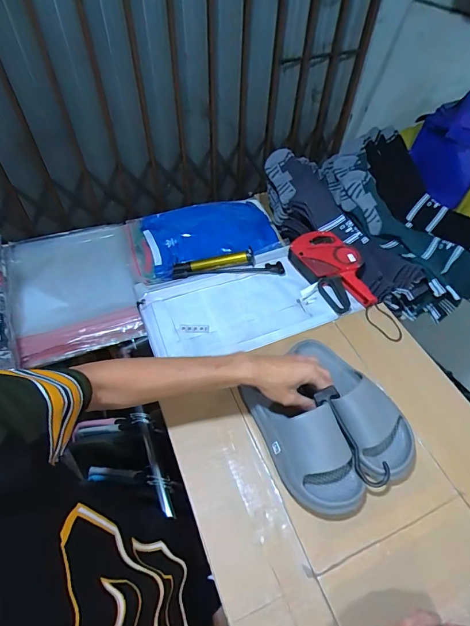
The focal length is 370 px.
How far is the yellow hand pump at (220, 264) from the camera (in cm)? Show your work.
Endpoints: (172, 271), (282, 265)
Physical size ≈ 25.7 cm
Apparent size = √((282 − 172)² + (271 − 265)²) = 110 px
Depth = focal length × physical size ÷ apparent size = 370 × 25.7 ÷ 110 = 86.4 cm
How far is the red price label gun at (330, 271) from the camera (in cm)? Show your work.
Endpoints: (302, 234), (369, 307)
Physical size ≈ 22.5 cm
Apparent size = √((369 − 302)² + (307 − 234)²) = 99 px
Depth = focal length × physical size ÷ apparent size = 370 × 22.5 ÷ 99 = 84.1 cm
